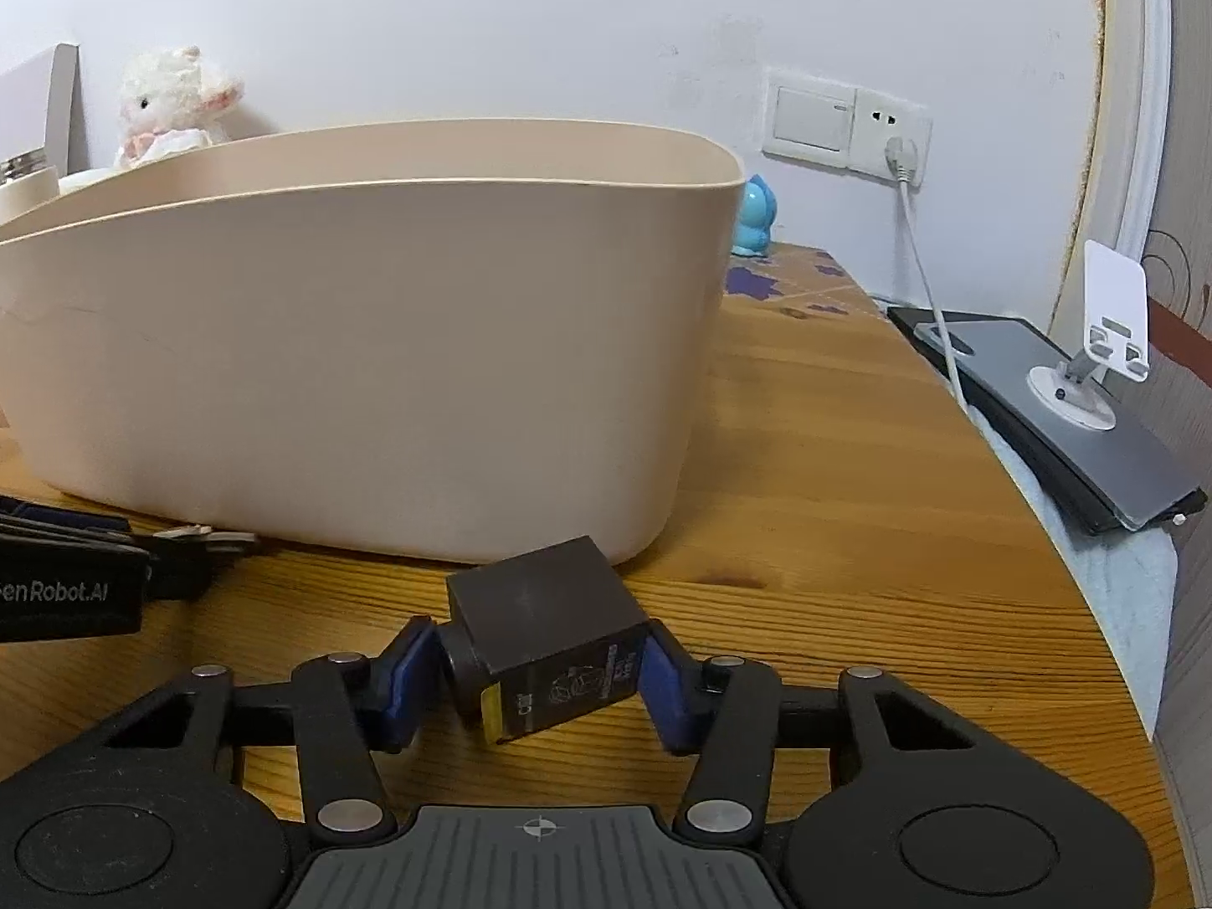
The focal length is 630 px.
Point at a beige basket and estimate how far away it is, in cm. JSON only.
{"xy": [423, 337], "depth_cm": 12.7}
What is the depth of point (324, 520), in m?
0.178
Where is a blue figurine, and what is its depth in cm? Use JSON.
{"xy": [758, 208], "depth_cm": 46.4}
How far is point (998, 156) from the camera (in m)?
0.446
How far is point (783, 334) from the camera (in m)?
0.360
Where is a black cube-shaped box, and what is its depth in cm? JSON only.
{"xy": [544, 632], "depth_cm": 12.3}
